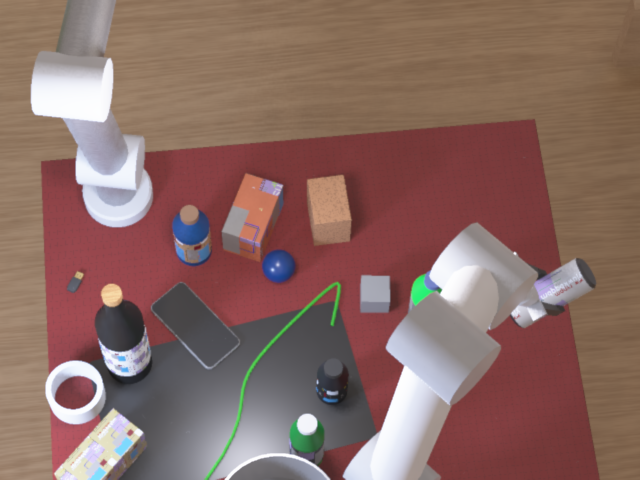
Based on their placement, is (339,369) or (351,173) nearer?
(339,369)

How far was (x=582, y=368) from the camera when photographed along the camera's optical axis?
3.558 meters

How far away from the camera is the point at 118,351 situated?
257.3 cm

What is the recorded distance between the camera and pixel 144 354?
2.640m

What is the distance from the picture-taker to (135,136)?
2.714m

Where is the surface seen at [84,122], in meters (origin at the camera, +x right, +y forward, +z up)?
(-0.344, 2.391, 0.172)

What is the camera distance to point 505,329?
9.069 ft

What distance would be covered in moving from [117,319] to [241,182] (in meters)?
0.460

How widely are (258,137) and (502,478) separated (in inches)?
53.51

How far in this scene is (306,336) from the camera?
275.3 centimetres

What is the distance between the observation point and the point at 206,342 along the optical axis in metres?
2.737

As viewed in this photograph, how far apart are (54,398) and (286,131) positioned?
125.8 cm

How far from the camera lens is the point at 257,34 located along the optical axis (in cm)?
389.6

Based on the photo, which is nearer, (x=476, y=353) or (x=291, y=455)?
(x=476, y=353)

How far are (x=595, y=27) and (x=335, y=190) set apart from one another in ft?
4.528

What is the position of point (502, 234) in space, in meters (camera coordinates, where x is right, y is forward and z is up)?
(0.317, 2.838, 0.010)

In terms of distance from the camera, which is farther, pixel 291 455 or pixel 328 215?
pixel 328 215
